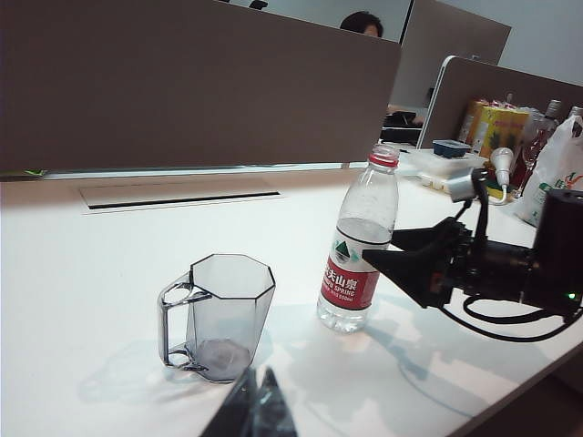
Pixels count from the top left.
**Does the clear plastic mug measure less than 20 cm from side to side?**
Yes

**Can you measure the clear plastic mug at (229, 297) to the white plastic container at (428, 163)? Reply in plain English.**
Somewhere around 89 cm.

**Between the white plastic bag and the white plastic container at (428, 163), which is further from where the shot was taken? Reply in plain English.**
Farther: the white plastic container

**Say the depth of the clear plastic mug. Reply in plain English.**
41 cm.

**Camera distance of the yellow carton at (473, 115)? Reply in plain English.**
I'd say 136 cm.

